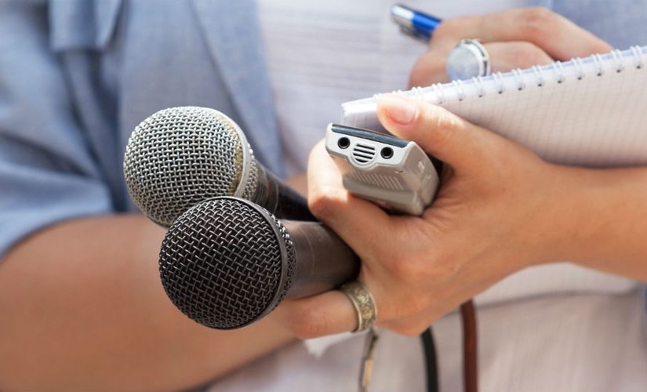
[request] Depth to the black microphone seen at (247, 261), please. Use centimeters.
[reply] 35.3 cm
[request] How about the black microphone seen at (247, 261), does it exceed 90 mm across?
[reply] No
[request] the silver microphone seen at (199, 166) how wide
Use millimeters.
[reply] 50 mm
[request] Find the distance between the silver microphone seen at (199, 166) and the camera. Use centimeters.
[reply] 40.5 cm
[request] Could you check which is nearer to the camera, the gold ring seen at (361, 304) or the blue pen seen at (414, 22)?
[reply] The gold ring
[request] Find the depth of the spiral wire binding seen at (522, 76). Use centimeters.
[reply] 42.8 cm
